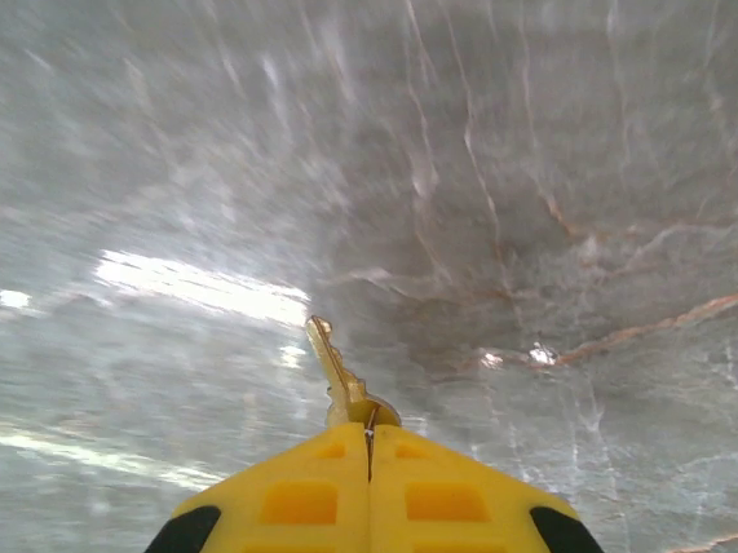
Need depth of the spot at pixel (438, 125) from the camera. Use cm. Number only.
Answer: 9.4
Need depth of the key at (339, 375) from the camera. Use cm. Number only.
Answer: 11.1
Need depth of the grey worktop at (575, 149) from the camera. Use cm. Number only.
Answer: 9.3
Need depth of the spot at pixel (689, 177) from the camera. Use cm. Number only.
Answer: 9.2
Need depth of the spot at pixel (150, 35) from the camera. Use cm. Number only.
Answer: 9.4
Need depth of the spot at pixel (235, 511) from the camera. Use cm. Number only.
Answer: 6.4
